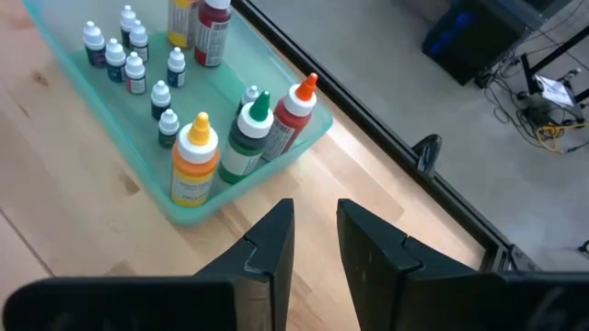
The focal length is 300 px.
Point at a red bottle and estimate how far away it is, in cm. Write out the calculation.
Position in the image: (209, 26)
Endpoints: (196, 30), (226, 34)
Size in pixels = √((226 − 196)² + (34 − 30)²) = 30 px
Physical size ≈ 3.5 cm
Depth = focal length × physical size / size in pixels = 300 × 3.5 / 30 = 35.0 cm
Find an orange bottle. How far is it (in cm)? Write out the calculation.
Position in the image: (195, 152)
Endpoints: (172, 158), (218, 160)
Size in pixels = √((218 − 172)² + (160 − 158)²) = 46 px
Physical size ≈ 3.2 cm
Depth = focal length × physical size / size in pixels = 300 × 3.2 / 46 = 20.9 cm
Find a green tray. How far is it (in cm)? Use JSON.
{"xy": [209, 93], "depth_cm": 35.5}
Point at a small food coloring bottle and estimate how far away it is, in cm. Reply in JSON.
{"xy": [177, 63], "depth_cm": 30.3}
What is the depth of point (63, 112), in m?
0.281
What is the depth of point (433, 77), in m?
2.371
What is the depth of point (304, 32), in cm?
206.0
